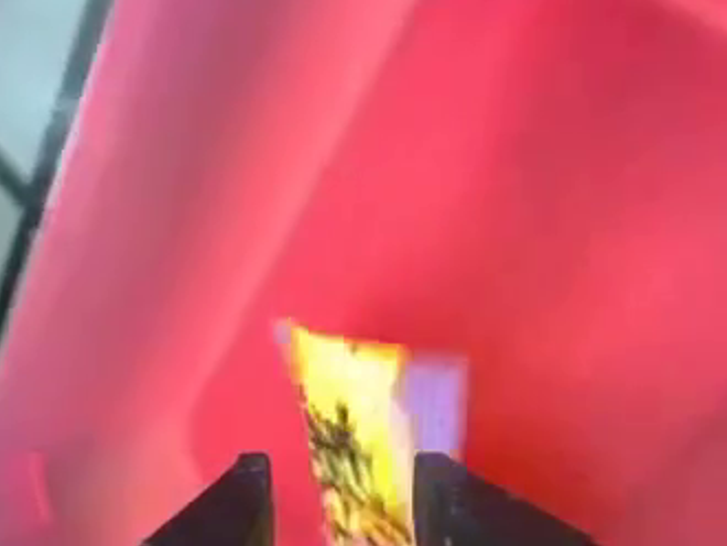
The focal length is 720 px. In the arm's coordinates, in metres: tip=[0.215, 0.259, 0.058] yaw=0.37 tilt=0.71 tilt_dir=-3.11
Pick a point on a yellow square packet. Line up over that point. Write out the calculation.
Yellow square packet: at (366, 496)
Where the gripper would land: (506, 416)
Error right in the image ≈ -0.020 m
Error up in the image ≈ -0.015 m
Image right, in the arm's axes = (cos(yaw), sin(yaw)) = (cos(0.37), sin(0.37)) = (0.932, 0.362)
Image up, in the arm's axes = (-sin(yaw), cos(yaw)) = (-0.362, 0.932)
Move = error right · image right + error up · image up = -0.020 · (0.932, 0.362) + (-0.015) · (-0.362, 0.932) = (-0.013, -0.021) m
Target = tip + move = (0.215, 0.259) + (-0.013, -0.021) = (0.202, 0.238) m
Length of the move = √((-0.013)² + (-0.021)²) = 0.025 m
Lined up before the move (within 0.02 m)? 0.025 ≥ 0.02, so no
